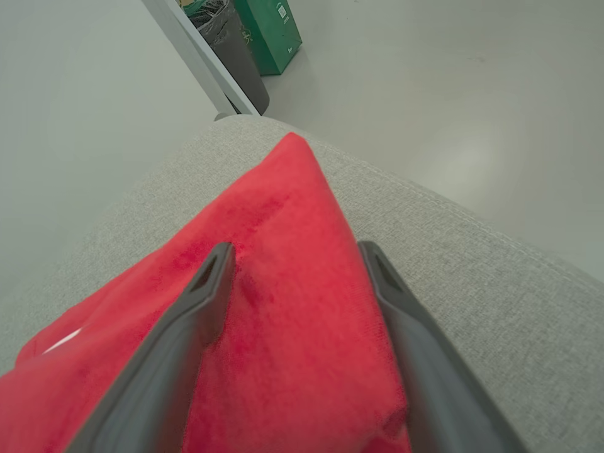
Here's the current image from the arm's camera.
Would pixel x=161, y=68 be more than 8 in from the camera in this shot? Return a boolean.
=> true
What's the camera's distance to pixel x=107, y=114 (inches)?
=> 19.9
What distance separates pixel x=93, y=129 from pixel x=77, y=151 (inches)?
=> 1.9
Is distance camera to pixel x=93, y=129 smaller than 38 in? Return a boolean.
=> true
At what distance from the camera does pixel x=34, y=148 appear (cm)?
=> 46.8
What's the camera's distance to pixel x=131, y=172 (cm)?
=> 57.9
